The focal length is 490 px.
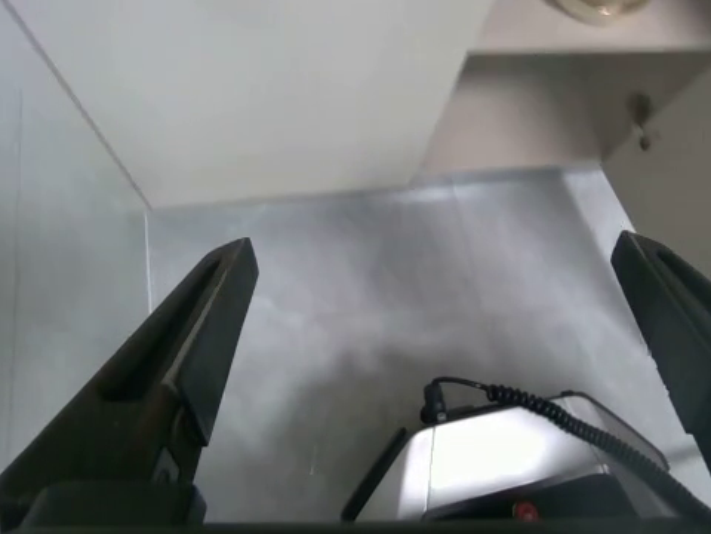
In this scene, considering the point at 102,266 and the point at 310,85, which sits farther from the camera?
the point at 102,266

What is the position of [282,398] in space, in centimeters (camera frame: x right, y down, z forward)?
(-11.5, 20.7, 76.6)

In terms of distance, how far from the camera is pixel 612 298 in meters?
0.886

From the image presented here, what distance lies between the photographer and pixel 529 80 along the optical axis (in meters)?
0.860

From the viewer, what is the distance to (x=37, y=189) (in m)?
0.483

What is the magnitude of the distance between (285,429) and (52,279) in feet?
1.298

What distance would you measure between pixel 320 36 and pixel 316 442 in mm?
574

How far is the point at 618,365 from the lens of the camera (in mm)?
857

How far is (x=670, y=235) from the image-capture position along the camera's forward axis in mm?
720

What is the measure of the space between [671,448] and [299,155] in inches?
32.77

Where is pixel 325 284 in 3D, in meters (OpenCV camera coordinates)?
(-0.052, 0.030, 0.829)

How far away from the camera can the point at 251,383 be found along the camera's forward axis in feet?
2.510

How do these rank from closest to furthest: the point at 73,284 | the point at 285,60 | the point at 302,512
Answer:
the point at 285,60 < the point at 73,284 < the point at 302,512

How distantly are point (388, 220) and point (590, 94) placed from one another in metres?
0.435

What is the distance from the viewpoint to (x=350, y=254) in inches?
33.45

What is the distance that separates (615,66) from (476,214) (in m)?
0.342

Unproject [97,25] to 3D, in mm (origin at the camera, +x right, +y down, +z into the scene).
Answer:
(-208, -195, 409)

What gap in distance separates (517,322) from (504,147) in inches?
12.21

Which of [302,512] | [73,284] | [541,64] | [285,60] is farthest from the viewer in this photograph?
[541,64]

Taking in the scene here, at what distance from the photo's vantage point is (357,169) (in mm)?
712

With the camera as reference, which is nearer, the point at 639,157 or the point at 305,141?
the point at 305,141

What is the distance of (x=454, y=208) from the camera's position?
35.47 inches
